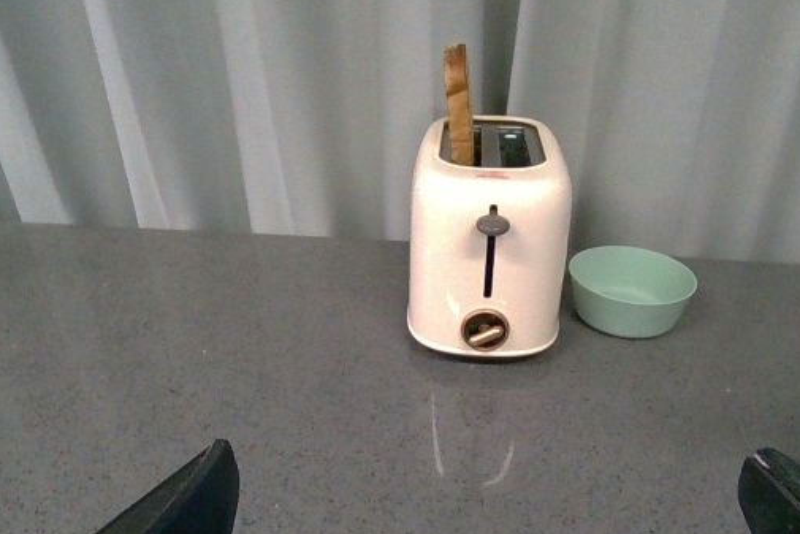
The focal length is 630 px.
How far past the fingertips, in the pointing direction, is the cream toaster (centimetres)?
Approx. 35.8 cm
Should the TCP slide left or right to align with the cream toaster?
Right
